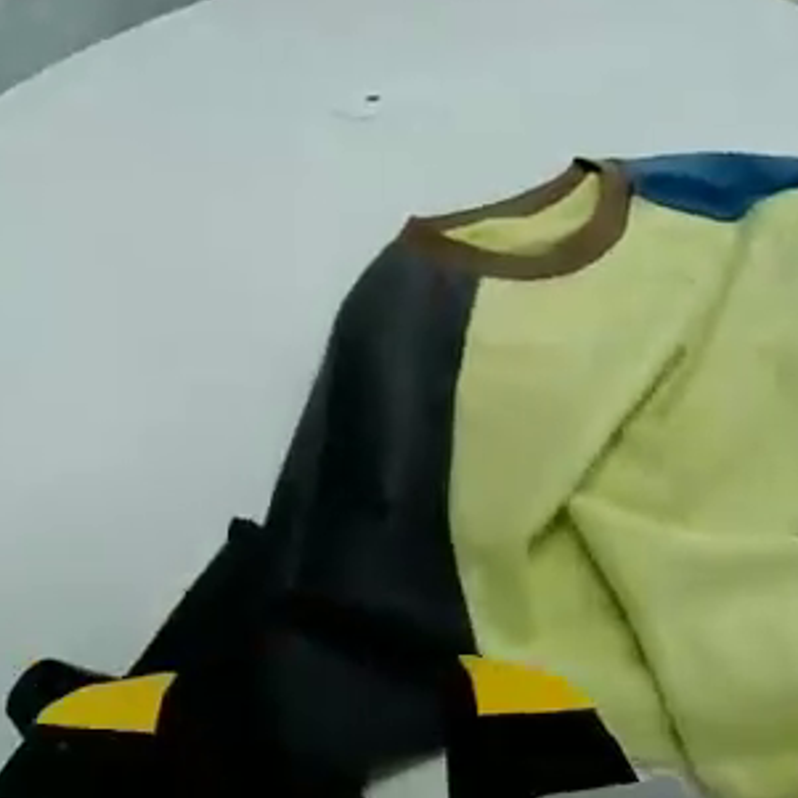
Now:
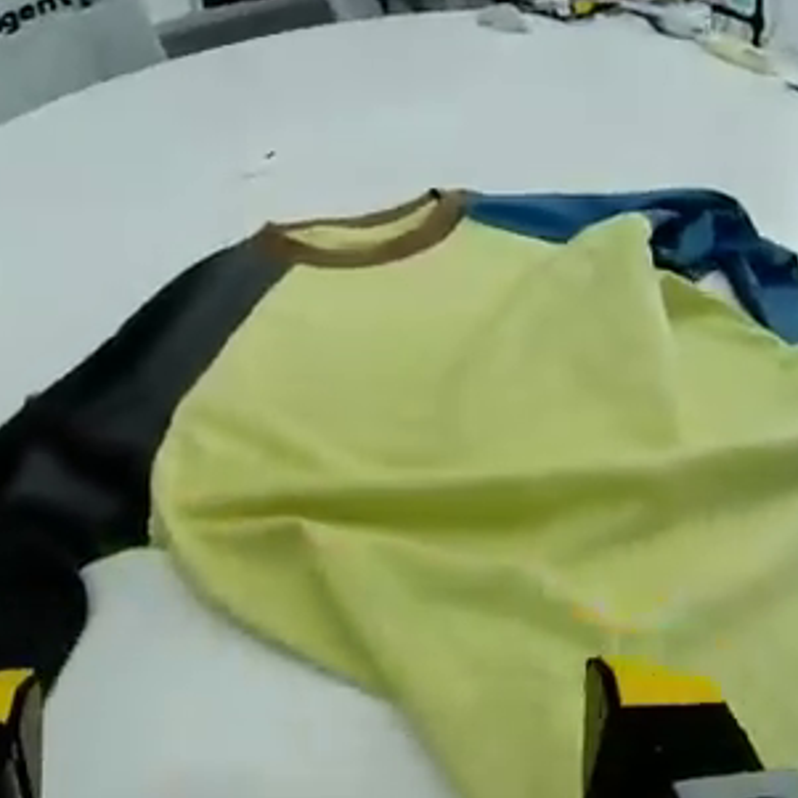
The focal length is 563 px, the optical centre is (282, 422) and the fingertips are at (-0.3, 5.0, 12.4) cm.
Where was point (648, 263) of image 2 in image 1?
out of view
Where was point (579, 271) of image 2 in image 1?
[768, 263]
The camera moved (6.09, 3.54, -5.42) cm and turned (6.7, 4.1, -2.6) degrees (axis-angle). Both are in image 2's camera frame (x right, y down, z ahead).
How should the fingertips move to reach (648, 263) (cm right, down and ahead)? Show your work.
Same point in image 1: out of view, so can't triangulate
Depth ≈ 24.0 cm
Right of the camera ≈ 19.0 cm
Down from the camera ≈ -8.3 cm
Offset = (right, down, depth) − fingertips = (19.0, -8.3, 24.0) − (-0.3, 5.0, 12.4) = (19.3, -13.3, 11.6) cm
Would the fingertips close on that exact spot? no
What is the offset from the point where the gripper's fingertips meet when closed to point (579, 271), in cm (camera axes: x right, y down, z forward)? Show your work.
Same point in image 1: (768, 263)
Lens distortion: too large to triangulate
Depth ≈ 26.0 cm
Right of the camera ≈ 15.6 cm
Down from the camera ≈ -7.9 cm
Offset = (right, down, depth) − fingertips = (15.6, -7.9, 26.0) − (-0.3, 5.0, 12.4) = (15.9, -12.9, 13.6) cm
Would the fingertips close on that exact spot? no
